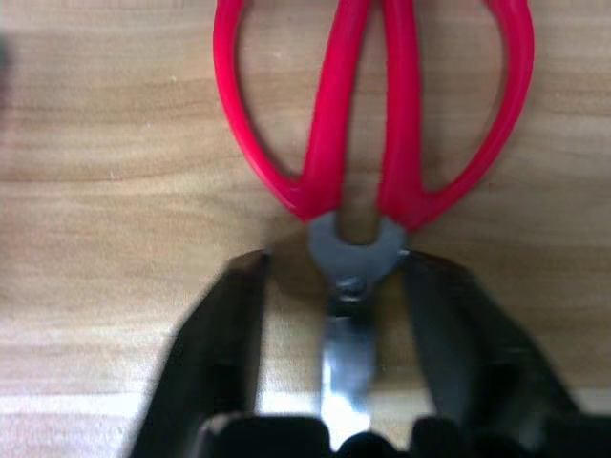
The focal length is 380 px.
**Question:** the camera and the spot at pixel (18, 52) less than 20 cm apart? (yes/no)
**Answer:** Yes

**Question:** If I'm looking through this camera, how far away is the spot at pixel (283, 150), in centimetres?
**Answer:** 10.8 cm

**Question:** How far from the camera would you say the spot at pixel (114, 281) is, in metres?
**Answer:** 0.107 m

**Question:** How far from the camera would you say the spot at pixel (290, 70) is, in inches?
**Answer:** 4.2 in

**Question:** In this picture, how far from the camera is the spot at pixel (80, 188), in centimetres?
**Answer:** 10.8 cm

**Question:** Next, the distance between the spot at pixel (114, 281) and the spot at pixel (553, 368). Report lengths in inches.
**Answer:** 4.2 in

